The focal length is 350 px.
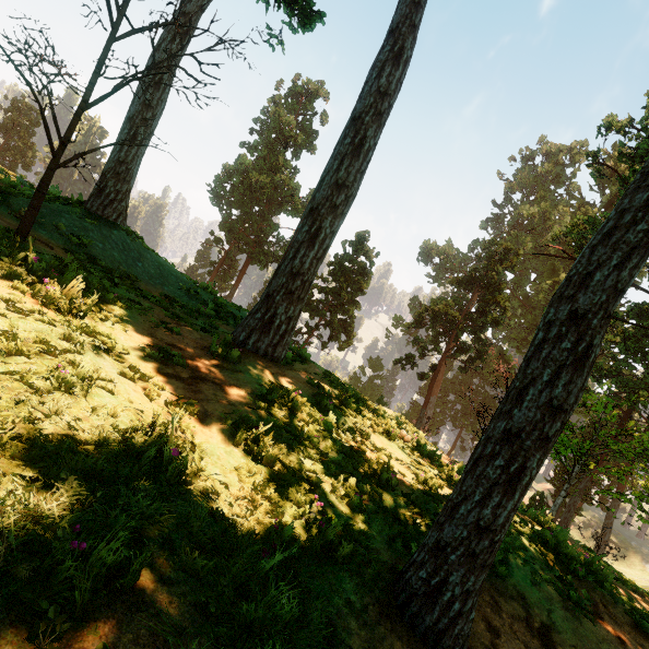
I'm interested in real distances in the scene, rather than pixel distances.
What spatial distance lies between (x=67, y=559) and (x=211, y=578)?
1.01 meters

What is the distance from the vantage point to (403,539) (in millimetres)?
5083

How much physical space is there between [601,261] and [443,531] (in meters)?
3.34

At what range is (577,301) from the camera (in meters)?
3.68

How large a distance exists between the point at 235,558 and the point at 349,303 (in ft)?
124

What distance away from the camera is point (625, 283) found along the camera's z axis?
3.60 m

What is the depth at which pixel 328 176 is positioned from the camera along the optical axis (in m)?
9.09

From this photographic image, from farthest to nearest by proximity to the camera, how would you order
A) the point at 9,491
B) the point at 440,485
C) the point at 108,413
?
the point at 440,485 > the point at 108,413 > the point at 9,491

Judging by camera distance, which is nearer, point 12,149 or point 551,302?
point 551,302

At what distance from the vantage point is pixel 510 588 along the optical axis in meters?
5.42

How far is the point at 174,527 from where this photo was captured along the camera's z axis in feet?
9.23

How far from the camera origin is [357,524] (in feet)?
15.1

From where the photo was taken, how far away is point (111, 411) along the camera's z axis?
371 cm

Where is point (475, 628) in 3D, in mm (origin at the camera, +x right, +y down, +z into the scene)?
(1833, 3686, 4111)

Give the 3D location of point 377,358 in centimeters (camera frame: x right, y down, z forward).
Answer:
(924, 605, 6040)

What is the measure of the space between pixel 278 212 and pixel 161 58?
41.8 m

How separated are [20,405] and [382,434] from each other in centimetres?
809

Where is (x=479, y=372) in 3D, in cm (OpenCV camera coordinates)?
(2628, 814, 5881)

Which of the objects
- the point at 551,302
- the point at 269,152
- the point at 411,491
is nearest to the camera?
the point at 551,302

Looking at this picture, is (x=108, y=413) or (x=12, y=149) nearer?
(x=108, y=413)

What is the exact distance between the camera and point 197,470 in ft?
12.1

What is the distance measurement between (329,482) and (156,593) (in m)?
3.47

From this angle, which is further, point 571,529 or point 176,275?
point 571,529
